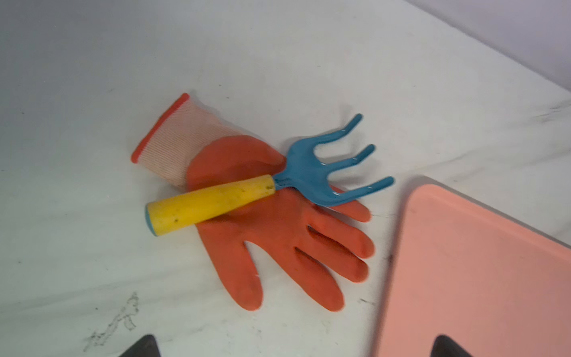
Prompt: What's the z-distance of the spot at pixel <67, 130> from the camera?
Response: Depth: 23.1 cm.

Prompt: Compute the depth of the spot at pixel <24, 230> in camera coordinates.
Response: It's 20.9 cm away.

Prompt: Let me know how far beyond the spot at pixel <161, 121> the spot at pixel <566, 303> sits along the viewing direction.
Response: The spot at pixel <566, 303> is 7.3 cm farther back.

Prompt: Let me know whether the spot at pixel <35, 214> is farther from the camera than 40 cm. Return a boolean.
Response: false

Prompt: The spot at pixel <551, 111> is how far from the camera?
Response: Estimated at 37.5 cm.

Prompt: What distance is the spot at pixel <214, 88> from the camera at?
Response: Its depth is about 26.7 cm.

